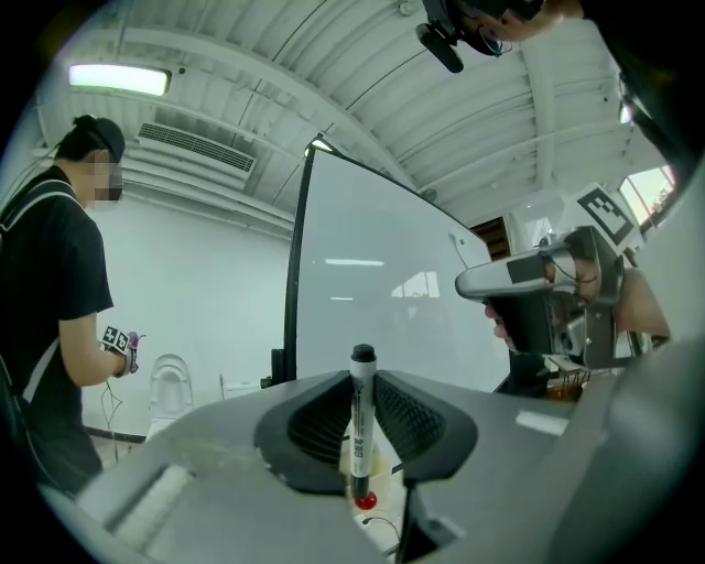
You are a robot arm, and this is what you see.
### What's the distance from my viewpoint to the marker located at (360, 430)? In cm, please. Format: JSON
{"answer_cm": 9.8}

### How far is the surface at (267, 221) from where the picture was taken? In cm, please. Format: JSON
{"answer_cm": 185.3}

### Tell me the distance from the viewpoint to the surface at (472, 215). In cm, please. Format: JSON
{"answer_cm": 185.4}

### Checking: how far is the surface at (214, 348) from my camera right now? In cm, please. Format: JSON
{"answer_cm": 140.0}

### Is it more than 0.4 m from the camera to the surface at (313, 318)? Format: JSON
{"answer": false}

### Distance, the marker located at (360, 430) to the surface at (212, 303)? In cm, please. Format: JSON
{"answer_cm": 210.1}

